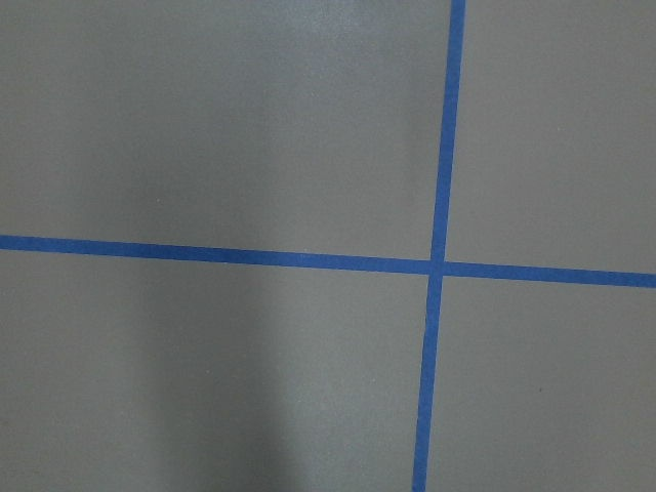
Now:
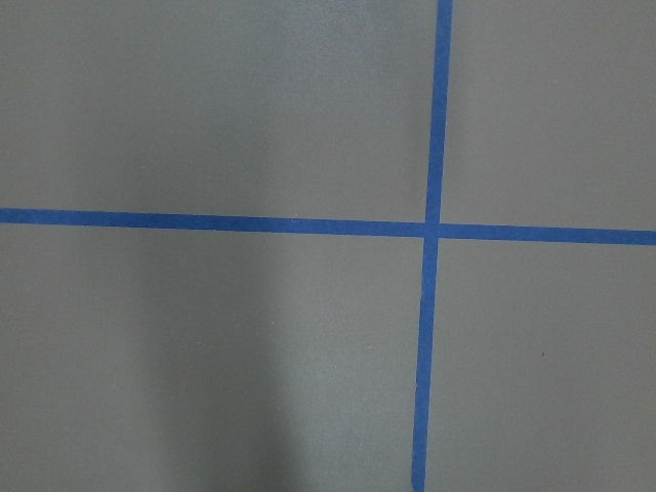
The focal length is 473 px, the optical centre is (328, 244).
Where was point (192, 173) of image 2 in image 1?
[203, 206]
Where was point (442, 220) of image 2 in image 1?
[447, 259]
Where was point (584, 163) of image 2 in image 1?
[586, 206]
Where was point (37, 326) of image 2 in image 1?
[43, 353]
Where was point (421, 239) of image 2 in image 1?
[426, 276]
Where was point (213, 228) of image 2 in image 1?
[223, 260]
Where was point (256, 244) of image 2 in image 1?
[265, 277]
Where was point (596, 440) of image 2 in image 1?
[588, 473]
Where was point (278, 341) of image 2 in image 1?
[283, 373]
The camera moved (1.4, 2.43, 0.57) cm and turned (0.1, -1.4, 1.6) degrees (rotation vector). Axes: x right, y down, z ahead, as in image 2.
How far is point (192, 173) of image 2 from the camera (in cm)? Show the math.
Same point in image 1: (203, 206)
Lens distortion: small
With the camera's turn undone = (203, 206) rotated by (-0.1, 1.4, -1.6) degrees = (214, 210)
Shift in y = 210 − 173 = 37 px
Pixels from centre = 210 − 244 = -34 px
Depth = (focal length × move down − pixels from centre × move ahead) ÷ shift = (473 × 2.43 − (-34) × 0.57) ÷ 37 = (1149.39 − (-19.38)) ÷ 37 = 1168.77 ÷ 37 = 31.6 cm
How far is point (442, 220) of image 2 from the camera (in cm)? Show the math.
Same point in image 1: (447, 259)
Lens distortion: small
With the camera's turn undone = (447, 259) rotated by (-0.1, 1.4, -1.6) degrees = (460, 256)
Shift in y = 256 − 220 = 36 px
Pixels from centre = 256 − 244 = 12 px
Depth = (focal length × move down − pixels from centre × move ahead) ÷ shift = (473 × 2.43 − 12 × 0.57) ÷ 36 = (1149.39 − 6.84) ÷ 36 = 1142.55 ÷ 36 = 31.7 cm
